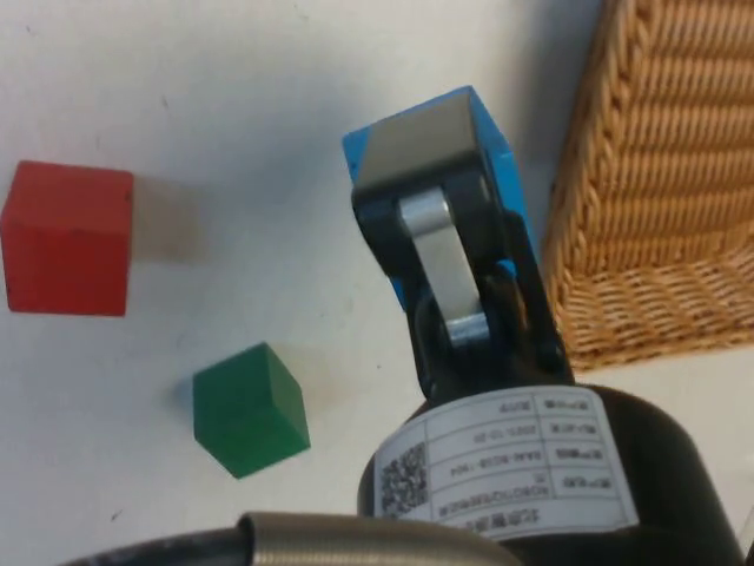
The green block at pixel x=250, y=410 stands 5.0 cm high.
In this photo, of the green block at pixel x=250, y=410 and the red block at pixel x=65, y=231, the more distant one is the green block.
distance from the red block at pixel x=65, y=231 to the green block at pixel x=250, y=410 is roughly 14.5 cm
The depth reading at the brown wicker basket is 41.9 cm.
